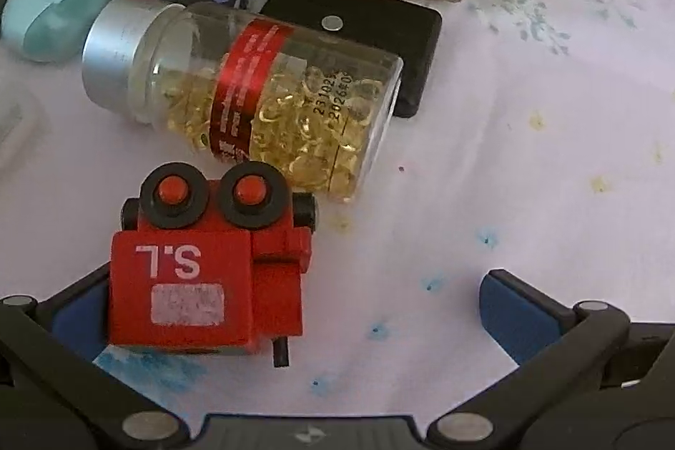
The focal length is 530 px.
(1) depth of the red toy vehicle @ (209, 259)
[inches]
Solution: roughly 4.7 inches
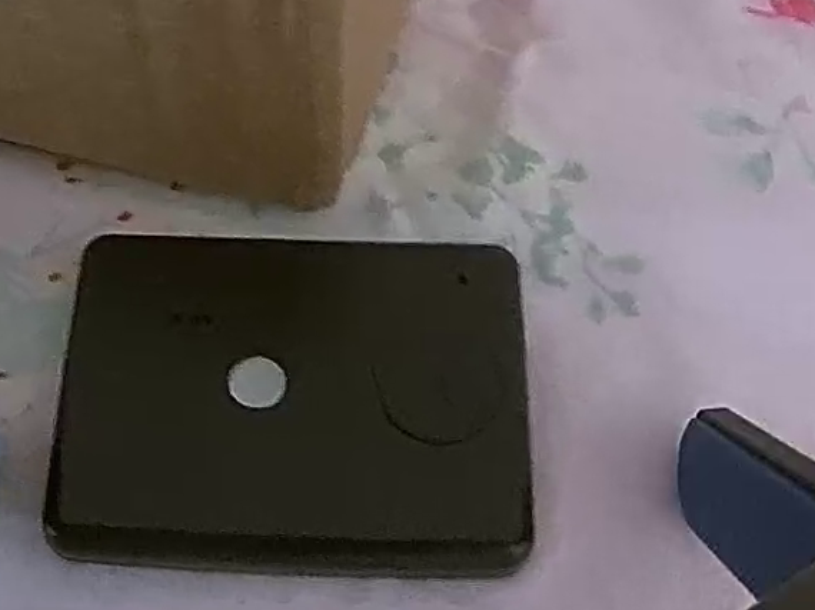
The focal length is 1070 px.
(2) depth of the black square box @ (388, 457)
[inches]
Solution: roughly 5.6 inches
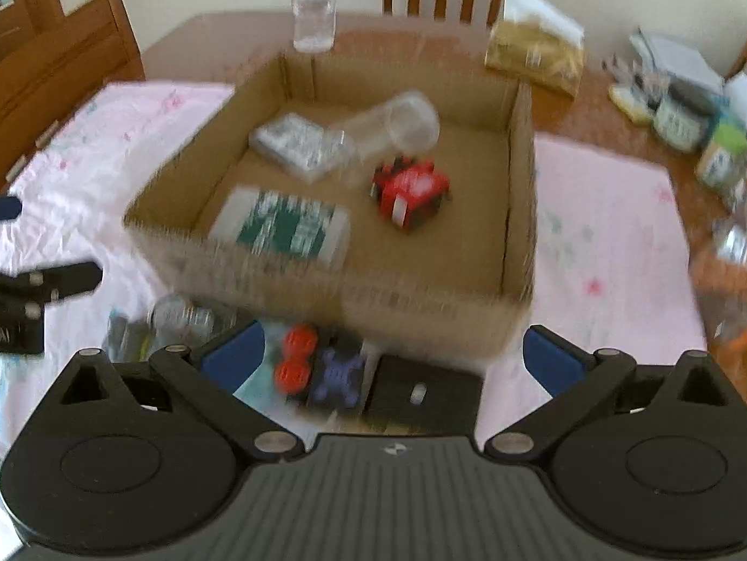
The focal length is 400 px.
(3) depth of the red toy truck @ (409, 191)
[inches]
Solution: roughly 10.9 inches
